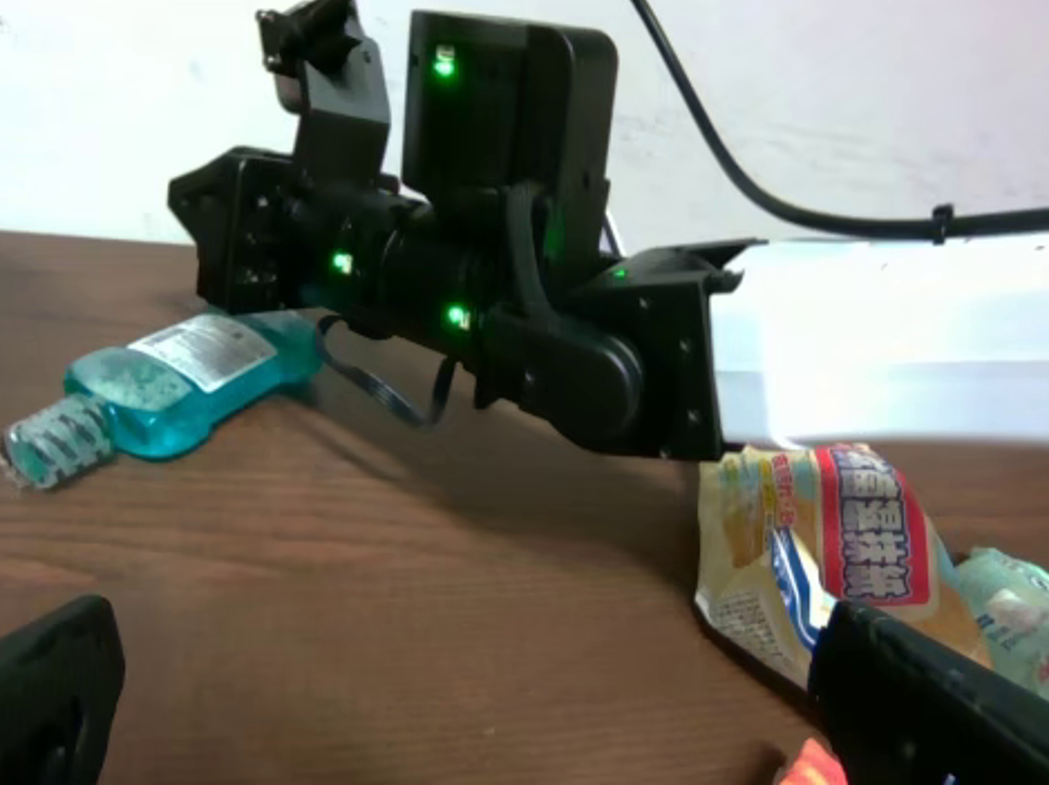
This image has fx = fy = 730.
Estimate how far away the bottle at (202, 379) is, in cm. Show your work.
Actual size ≈ 17.0 cm
Edges: (0, 451), (315, 340)
Size in pixels = √((315 - 0)² + (451 - 340)²) = 334 px
Depth = focal length · actual size / size in pixels = 730 · 17.0 / 334 = 37.2 cm
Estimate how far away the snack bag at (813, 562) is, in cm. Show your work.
Actual size ≈ 10.4 cm
Edges: (700, 577), (942, 547)
Size in pixels = √((942 - 700)² + (577 - 547)²) = 244 px
Depth = focal length · actual size / size in pixels = 730 · 10.4 / 244 = 31.1 cm
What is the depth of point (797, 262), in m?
0.219
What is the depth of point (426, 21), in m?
0.234
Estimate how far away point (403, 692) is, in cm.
28.0
